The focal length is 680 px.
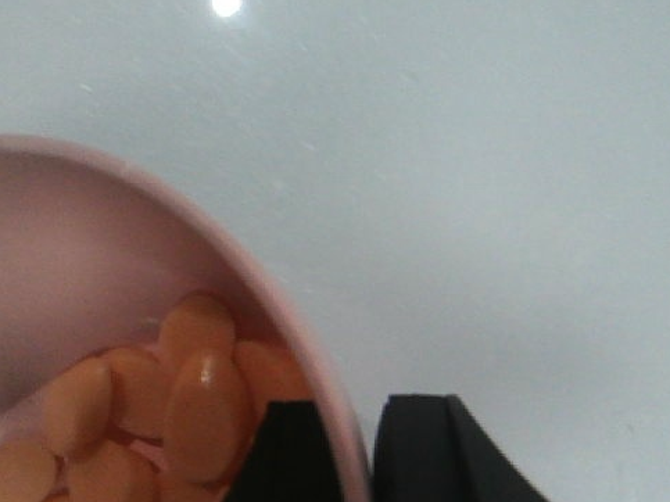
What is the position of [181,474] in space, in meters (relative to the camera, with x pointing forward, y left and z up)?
(0.141, 0.032, -0.046)

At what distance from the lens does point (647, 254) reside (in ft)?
0.602

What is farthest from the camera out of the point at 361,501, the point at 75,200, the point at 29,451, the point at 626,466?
the point at 626,466

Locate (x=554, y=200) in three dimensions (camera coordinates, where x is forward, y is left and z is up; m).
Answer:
(0.189, -0.061, 0.014)

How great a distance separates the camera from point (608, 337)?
7.18 inches

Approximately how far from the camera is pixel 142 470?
14.6 cm

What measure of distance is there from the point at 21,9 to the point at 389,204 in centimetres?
13.3

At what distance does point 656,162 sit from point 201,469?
0.142 meters

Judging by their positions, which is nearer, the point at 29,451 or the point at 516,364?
the point at 29,451

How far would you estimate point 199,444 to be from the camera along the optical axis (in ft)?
0.451

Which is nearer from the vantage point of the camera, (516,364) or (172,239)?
(172,239)

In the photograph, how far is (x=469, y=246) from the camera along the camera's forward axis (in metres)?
0.191

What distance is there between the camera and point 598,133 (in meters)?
0.190

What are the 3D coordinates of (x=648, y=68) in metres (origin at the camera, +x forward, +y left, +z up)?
(0.190, -0.087, 0.050)

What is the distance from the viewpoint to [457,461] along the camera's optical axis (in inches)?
3.68

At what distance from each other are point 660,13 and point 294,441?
164 mm

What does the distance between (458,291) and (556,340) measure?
0.029 meters

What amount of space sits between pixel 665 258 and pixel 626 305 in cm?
1.6

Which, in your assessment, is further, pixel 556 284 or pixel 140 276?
pixel 556 284

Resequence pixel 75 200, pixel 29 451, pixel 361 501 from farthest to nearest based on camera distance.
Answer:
pixel 29 451, pixel 75 200, pixel 361 501

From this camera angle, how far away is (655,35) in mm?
190

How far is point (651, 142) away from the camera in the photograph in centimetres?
18.7

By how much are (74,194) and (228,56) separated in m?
0.094
